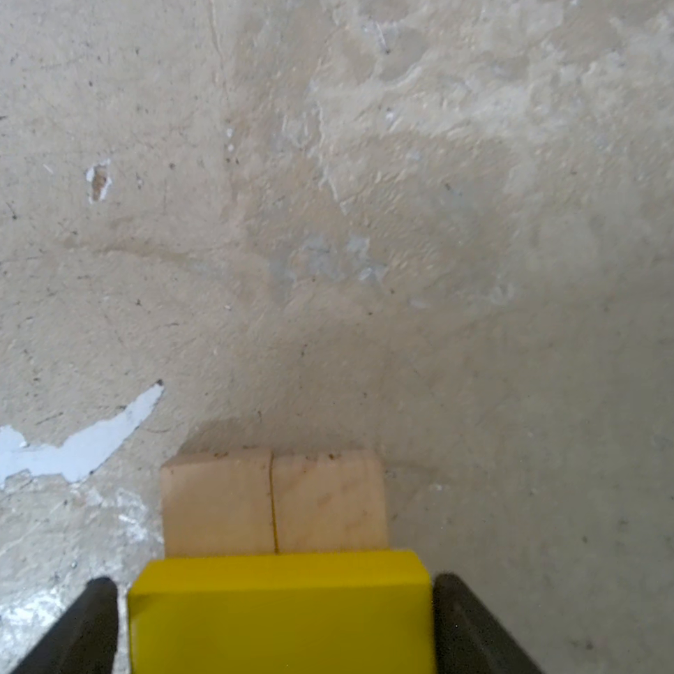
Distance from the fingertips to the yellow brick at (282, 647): 1.1cm.
